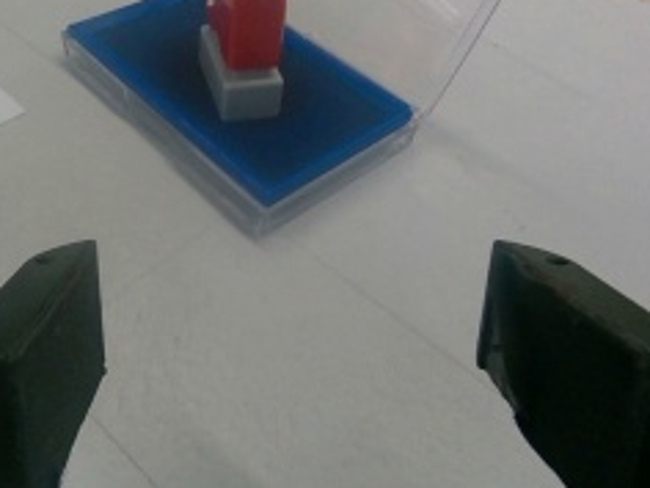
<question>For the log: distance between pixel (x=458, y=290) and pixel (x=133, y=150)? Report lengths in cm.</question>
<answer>Around 13.5 cm</answer>
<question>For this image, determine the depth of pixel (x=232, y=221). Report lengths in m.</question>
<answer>Around 0.219 m</answer>
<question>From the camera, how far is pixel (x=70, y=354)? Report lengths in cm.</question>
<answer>Around 8.0 cm</answer>
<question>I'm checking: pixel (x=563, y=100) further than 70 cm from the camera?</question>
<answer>No</answer>
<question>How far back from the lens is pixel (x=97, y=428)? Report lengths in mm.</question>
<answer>Around 161 mm</answer>
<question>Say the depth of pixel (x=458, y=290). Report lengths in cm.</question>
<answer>Around 21.9 cm</answer>
